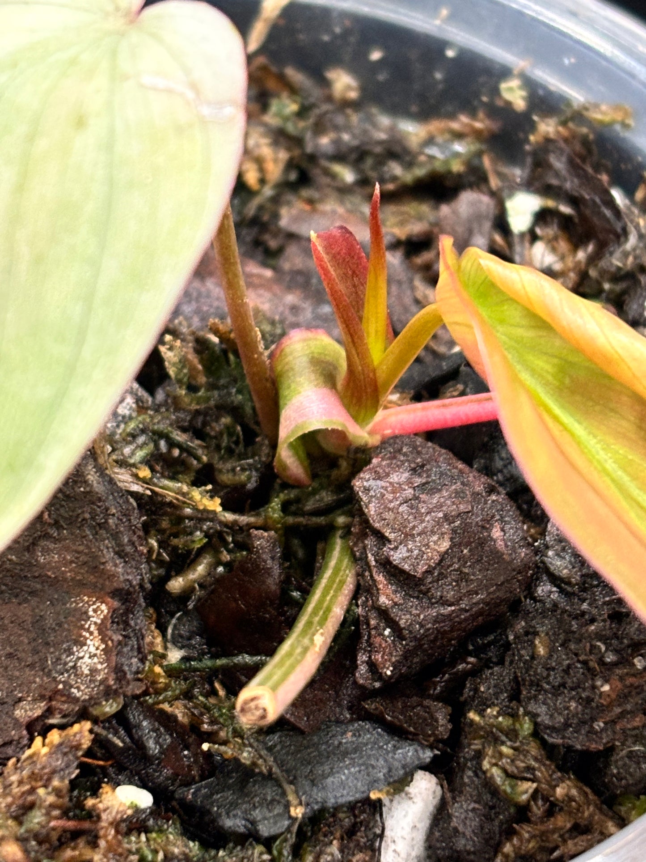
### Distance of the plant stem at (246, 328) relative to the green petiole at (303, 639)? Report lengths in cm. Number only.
3.9

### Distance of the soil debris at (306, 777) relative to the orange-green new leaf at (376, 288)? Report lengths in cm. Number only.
5.8

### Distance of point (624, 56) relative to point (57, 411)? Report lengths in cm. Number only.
12.7

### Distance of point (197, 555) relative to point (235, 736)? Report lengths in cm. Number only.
2.4

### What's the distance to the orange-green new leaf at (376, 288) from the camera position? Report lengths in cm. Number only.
12.6

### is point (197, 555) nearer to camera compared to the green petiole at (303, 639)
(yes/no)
No

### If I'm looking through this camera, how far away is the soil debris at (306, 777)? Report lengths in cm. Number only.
12.3

